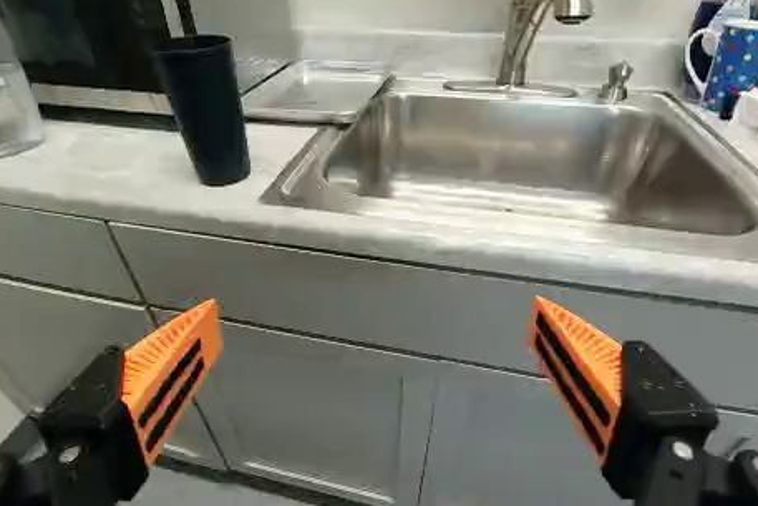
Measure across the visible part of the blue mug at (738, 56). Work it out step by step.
Physical size ~ 11.8 cm
Edge pixels: (724, 22), (752, 86)
Apparent size = sqrt((752 - 724)**2 + (86 - 22)**2) = 70 px
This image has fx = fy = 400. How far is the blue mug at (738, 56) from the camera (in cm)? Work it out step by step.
Depth = focal length * physical size / apparent size = 400 * 11.8 / 70 = 67.4 cm
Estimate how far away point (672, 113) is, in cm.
70.5
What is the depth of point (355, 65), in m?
0.910
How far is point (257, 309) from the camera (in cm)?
56.3
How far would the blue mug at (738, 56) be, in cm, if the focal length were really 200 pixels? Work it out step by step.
Depth = focal length * physical size / apparent size = 200 * 11.8 / 70 = 33.7 cm
